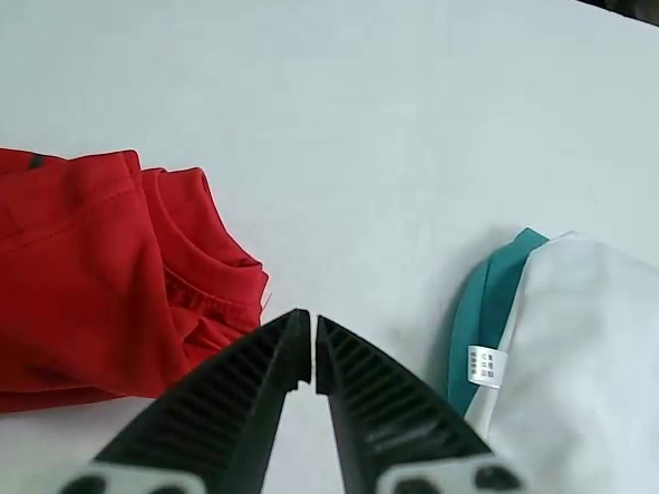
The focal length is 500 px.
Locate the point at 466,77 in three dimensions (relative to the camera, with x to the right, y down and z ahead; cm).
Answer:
(8.5, -10.5, 31.3)

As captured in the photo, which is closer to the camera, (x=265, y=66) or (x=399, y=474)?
(x=399, y=474)

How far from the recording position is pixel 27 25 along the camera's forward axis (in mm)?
260

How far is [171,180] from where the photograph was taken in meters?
0.220

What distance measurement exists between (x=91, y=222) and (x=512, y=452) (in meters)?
0.173

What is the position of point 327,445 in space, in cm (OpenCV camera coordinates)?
(-0.1, 8.2, 20.8)

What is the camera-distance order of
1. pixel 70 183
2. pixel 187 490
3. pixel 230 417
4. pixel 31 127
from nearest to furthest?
pixel 187 490 → pixel 230 417 → pixel 70 183 → pixel 31 127

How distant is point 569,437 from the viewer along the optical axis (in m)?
0.178

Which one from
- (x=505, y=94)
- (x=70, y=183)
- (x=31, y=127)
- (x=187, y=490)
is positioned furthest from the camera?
(x=505, y=94)

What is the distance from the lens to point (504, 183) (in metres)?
0.285

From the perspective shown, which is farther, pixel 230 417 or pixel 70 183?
pixel 70 183

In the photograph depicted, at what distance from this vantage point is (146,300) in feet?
0.594

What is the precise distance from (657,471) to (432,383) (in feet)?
0.302

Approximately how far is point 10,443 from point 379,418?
0.530 ft

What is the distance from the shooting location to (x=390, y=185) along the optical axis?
0.268 meters

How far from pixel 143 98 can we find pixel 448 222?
16.9 centimetres

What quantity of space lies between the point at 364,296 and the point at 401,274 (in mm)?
23

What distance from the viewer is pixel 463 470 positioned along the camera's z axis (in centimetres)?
7.6

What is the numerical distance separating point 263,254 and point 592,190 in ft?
0.656

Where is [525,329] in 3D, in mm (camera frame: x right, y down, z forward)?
(79, 33, 201)

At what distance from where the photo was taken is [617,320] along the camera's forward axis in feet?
0.666

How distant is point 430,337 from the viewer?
0.779 ft

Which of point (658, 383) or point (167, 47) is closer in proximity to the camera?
point (658, 383)
